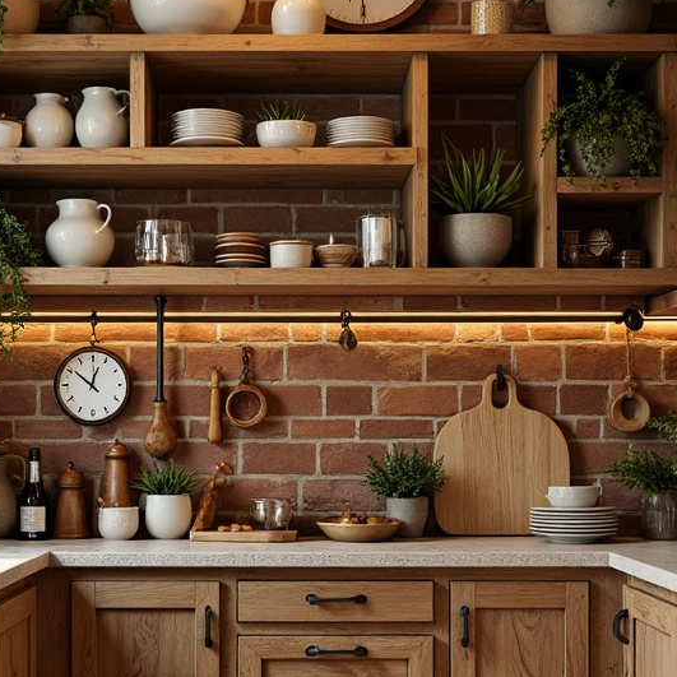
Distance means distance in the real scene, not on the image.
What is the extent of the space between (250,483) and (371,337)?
58 centimetres

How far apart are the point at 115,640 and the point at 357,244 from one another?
1.42 m

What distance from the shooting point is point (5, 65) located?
11.4 ft

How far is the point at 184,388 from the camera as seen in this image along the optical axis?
12.1 feet

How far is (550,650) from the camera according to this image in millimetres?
3054

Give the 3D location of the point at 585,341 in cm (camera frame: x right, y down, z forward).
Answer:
(75, 1, 373)

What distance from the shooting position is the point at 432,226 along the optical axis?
11.9 ft

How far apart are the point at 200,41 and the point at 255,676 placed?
5.69 feet

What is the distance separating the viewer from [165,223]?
3432 mm

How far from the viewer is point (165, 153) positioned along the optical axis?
3.38 metres

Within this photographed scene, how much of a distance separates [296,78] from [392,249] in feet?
2.05

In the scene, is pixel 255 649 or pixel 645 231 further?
pixel 645 231

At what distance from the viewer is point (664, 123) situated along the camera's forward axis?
3.45m

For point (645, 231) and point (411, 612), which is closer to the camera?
point (411, 612)

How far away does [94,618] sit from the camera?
3.02m

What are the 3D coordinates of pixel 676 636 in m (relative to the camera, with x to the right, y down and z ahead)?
(0.73, 0.65, 2.62)

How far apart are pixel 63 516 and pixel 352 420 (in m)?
0.91

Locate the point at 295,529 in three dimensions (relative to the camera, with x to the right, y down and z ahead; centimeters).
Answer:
(-13, 56, 352)

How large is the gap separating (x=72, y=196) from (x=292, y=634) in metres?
1.55

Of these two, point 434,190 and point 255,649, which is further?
point 434,190

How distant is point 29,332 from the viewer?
12.1ft
